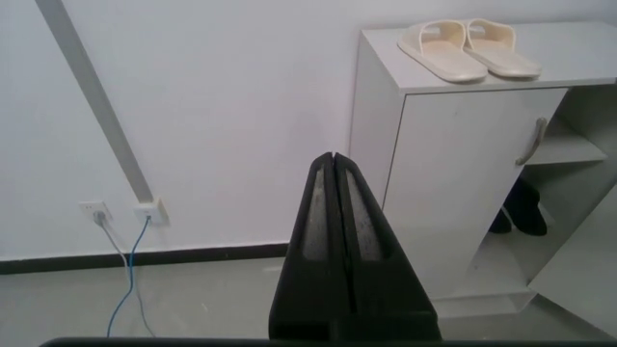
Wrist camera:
Q1. Find the distance between the point at (330, 14) and the camera.
A1. about 0.683 m

Q2. In terms of distance from the camera, does the point at (421, 232) exceed the point at (78, 258)?
A2. no

Q3. What is the depth value of the point at (405, 108)?
A3. about 0.487 m

Q4. which one closer to camera, the point at (178, 287) or the point at (37, 180)?
A4. the point at (37, 180)

Q5. does the point at (524, 278) exceed 2 m in distance from the camera
A5. no

Q6. How far do you reckon the point at (330, 14) is from the point at (405, 108)?
A6. about 0.333 m

